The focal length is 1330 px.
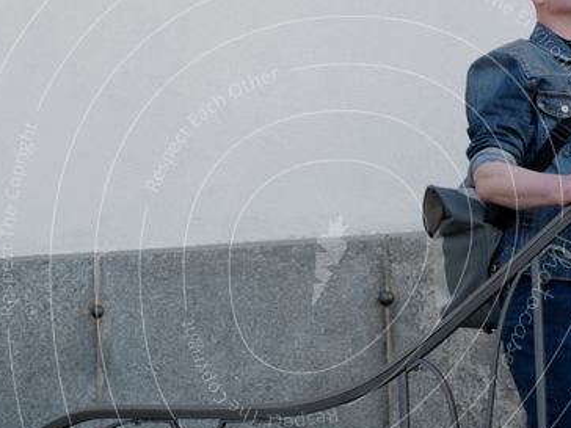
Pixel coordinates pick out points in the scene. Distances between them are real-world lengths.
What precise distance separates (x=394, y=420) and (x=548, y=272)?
4.62 feet

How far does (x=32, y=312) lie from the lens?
514 centimetres

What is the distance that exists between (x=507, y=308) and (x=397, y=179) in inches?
59.3

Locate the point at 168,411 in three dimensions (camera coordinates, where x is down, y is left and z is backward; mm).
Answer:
(551, 326, -3681)

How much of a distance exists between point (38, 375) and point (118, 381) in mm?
332

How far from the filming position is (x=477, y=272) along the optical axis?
3485 millimetres

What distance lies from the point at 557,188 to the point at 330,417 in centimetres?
183

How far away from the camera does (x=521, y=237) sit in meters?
3.49

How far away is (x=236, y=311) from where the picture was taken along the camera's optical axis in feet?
16.1

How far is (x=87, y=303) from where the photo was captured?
5078 millimetres

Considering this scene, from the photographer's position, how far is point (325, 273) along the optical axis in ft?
15.8

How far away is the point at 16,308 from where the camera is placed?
5164 millimetres

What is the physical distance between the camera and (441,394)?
4.64m

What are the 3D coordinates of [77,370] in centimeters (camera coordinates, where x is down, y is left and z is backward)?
(60, 79, -507)

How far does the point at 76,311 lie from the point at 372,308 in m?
1.17

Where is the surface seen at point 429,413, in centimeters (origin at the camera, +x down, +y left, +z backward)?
(70, -50, -461)

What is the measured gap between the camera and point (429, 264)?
468cm

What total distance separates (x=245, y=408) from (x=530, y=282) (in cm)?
83
